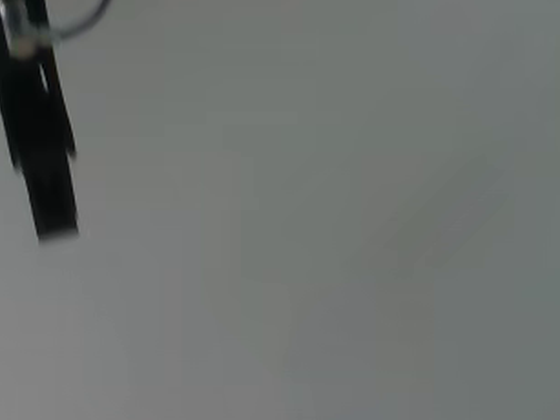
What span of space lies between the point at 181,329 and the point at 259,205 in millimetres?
74

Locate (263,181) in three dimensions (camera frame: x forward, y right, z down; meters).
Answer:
(0.574, -0.008, -0.014)

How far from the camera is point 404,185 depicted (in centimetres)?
56.3

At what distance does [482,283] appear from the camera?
0.55 m

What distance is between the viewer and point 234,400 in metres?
0.55

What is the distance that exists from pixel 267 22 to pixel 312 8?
0.03 meters

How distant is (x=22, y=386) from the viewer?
1.862 feet

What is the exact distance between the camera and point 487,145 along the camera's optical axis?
1.843 feet

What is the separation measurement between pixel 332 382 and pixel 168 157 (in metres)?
0.14

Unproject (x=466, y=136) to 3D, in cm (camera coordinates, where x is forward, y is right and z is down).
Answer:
(56.5, 9.1, -3.7)

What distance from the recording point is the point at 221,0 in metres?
0.60

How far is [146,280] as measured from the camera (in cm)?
57.1

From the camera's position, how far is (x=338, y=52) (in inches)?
23.07

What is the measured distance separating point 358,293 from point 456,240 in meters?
0.05

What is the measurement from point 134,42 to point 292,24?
3.46 inches

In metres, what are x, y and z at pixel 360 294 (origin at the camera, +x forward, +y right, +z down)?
(0.553, 0.038, 0.041)

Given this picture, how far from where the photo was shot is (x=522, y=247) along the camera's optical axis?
54.6cm
